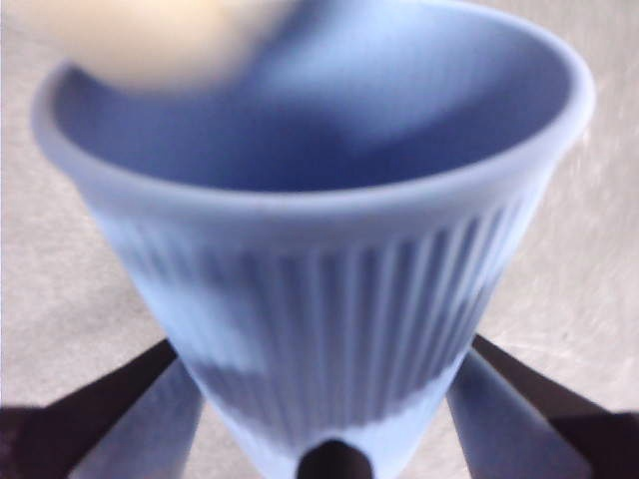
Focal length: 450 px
Question: Can you tell how far point 120,449 is from the camera?
Answer: about 7.7 centimetres

Question: Point 542,82 — depth?
Answer: about 7.3 centimetres

Question: Measured from the camera, is point 487,280 farther than point 580,383?
Answer: no

Question: What's the distance between point 120,449 and point 542,82?
Answer: about 9.4 centimetres

Question: Check whether the distance from the camera to point 482,311 exceeds 20 centimetres.
Answer: no

